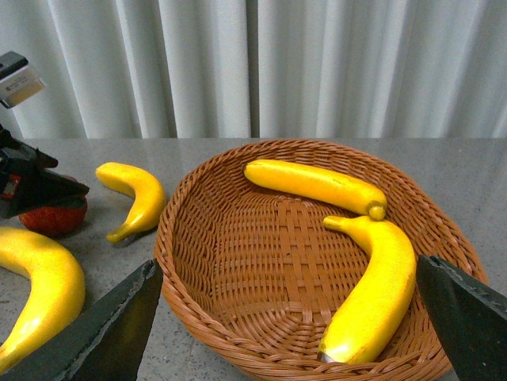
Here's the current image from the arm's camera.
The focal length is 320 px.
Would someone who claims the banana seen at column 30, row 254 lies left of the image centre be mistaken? no
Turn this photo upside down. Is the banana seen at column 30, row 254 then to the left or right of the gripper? right
